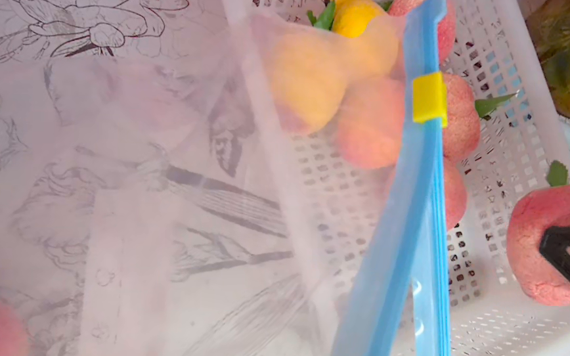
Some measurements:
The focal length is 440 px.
Report the depth value at the surface at [101, 73]. Give it in millimeters.
=> 366 millimetres
the surface at [218, 93] or the surface at [555, 188] nearer to camera
=> the surface at [555, 188]
Let me know the depth of the surface at [304, 242]. Give it in millimeters.
=> 255 millimetres
Could you check which is nearer to the camera, the surface at [504, 151] or the surface at [61, 239]?
=> the surface at [61, 239]
